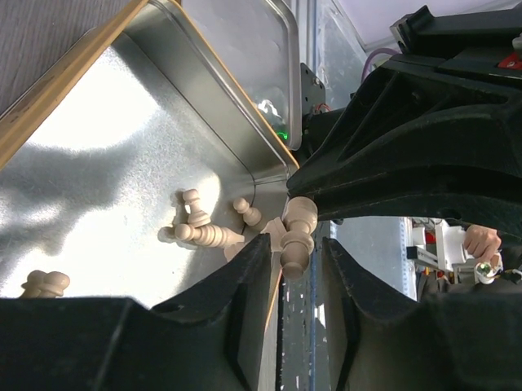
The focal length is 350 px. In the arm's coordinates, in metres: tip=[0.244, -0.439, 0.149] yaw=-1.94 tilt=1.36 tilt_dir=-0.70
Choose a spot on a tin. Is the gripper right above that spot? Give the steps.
Tin: at (28, 124)
Spot straight below the gripper: (292, 239)
Error right in the image ≈ -0.078 m
Error up in the image ≈ 0.041 m
Image right, in the arm's axes = (cos(yaw), sin(yaw)) = (cos(-1.94), sin(-1.94)) = (-0.361, -0.933)
Image up, in the arm's axes = (-sin(yaw), cos(yaw)) = (0.933, -0.361)
Move = error right × image right + error up × image up = -0.078 × (-0.361, -0.933) + 0.041 × (0.933, -0.361) = (0.066, 0.058) m
New position = tip + move = (0.244, -0.439) + (0.066, 0.058) = (0.310, -0.381) m
Length of the move = √(0.066² + 0.058²) = 0.088 m
Lined up (within 0.02 m)? 0.088 ≥ 0.02, so no
